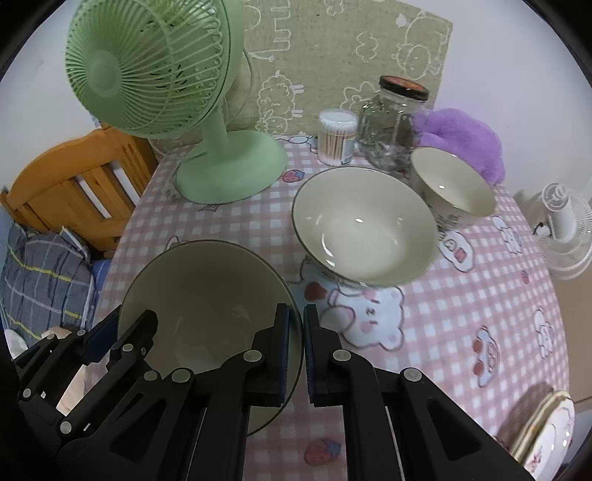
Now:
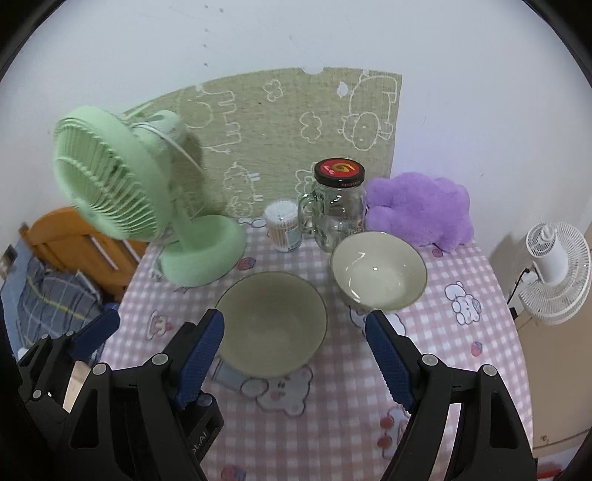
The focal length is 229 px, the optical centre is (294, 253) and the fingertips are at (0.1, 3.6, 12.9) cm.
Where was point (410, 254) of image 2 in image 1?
[473, 174]
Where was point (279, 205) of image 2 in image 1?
[333, 114]
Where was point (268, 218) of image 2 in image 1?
[325, 124]
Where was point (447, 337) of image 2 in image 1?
[503, 263]
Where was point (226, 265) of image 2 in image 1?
[269, 177]
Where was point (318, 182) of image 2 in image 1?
[387, 90]
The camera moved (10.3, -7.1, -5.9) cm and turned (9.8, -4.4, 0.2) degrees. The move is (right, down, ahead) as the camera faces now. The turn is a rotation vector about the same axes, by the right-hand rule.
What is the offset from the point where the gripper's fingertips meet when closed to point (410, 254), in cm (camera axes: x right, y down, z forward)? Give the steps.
Match in image 1: (473, 174)
Lens distortion: too large to triangulate
Depth by eye ≈ 28.3 cm
Right of the camera ≈ 15.9 cm
Down from the camera ≈ 0.0 cm
From the fingertips = (right, down, depth) − fingertips = (15.9, 0.0, 28.3) − (0.1, 3.6, 12.9) = (15.8, -3.6, 15.4) cm
Would closing now pinch that exact spot? no
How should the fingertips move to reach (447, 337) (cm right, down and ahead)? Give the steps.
Match in image 1: (503, 263)
Lens distortion: too large to triangulate
Depth by eye ≈ 25.5 cm
Right of the camera ≈ 21.8 cm
Down from the camera ≈ 12.0 cm
From the fingertips = (right, down, depth) − fingertips = (21.8, 12.0, 25.5) − (0.1, 3.6, 12.9) = (21.7, 8.4, 12.6) cm
Would closing now pinch that exact spot? no
